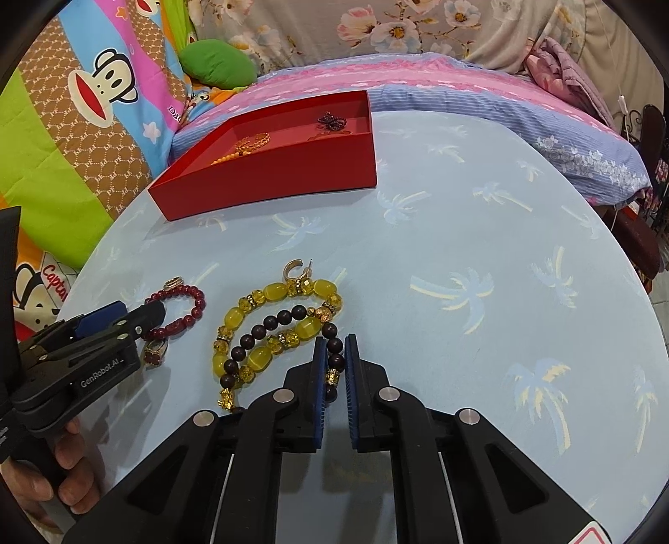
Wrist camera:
### Which has the larger depth value, the dark-red stone at (155, 352) or the surface at (369, 419)?
the dark-red stone at (155, 352)

### What's the distance between the surface at (217, 265) and the dark-red stone at (155, 352)? I need it in millimetres.
approximately 82 mm

### Tell me the distance from the viewpoint to the surface at (420, 180). I need it in millimetres.
approximately 211 mm

